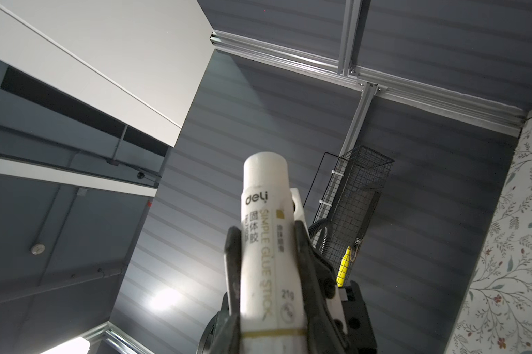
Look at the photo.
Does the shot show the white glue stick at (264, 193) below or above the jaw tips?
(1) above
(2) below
(1) above
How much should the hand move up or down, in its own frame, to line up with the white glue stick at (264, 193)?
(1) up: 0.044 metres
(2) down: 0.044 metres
(1) up: 0.044 metres
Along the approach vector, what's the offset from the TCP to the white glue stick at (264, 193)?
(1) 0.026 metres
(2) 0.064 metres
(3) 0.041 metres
(1) 0.026 metres
